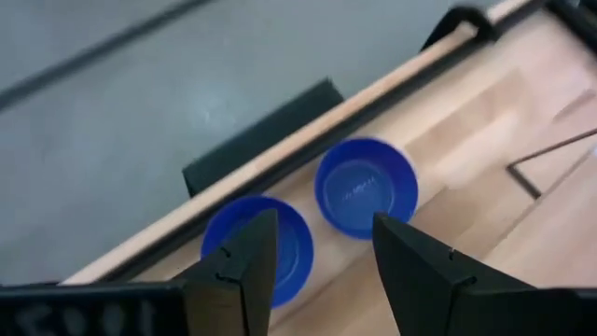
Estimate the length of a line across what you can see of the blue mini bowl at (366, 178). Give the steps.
Actual size: about 12.0 cm
Edges: (320, 207), (411, 165)
Size in the image = sqrt((411 - 320)^2 + (207 - 165)^2) = 100 px
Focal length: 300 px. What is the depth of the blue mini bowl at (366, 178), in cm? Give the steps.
Depth = focal length * actual size / size in the image = 300 * 12.0 / 100 = 36.0 cm
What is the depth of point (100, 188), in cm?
114.6
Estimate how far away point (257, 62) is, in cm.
130.1
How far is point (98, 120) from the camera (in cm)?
121.0
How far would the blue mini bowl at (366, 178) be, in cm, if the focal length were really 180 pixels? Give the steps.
Depth = focal length * actual size / size in the image = 180 * 12.0 / 100 = 21.6 cm
